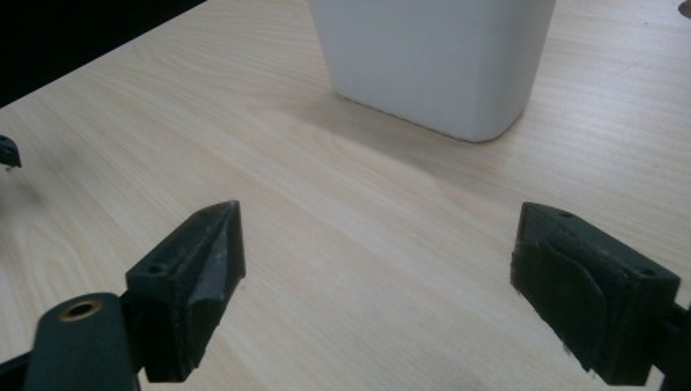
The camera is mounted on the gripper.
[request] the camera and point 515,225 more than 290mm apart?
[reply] no
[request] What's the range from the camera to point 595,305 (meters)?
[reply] 0.069m
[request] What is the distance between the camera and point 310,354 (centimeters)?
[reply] 16.0cm
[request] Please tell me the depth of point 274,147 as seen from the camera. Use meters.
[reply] 0.258m
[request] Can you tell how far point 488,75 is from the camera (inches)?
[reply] 7.2in
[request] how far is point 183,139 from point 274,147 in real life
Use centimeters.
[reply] 8.5cm
